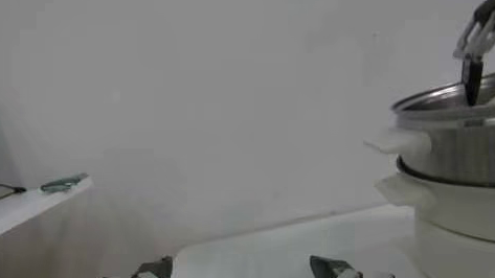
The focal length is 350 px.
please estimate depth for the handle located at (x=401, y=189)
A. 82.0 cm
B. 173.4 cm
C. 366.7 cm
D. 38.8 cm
D.

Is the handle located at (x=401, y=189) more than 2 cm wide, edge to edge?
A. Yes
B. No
A.

